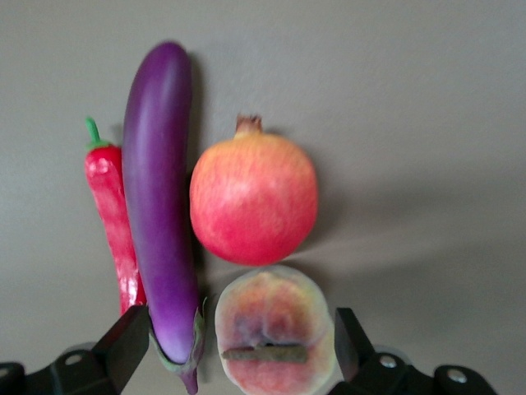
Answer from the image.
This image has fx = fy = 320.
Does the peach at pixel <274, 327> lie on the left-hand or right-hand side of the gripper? right
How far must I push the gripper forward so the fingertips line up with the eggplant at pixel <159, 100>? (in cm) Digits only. 4.2
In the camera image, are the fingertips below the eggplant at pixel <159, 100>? Yes.
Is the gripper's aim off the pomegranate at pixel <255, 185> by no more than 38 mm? No.
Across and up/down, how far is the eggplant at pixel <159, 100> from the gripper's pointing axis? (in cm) 5.3 left, 11.5 up
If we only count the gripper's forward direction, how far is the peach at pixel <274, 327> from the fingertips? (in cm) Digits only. 0.7
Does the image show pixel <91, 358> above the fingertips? No.
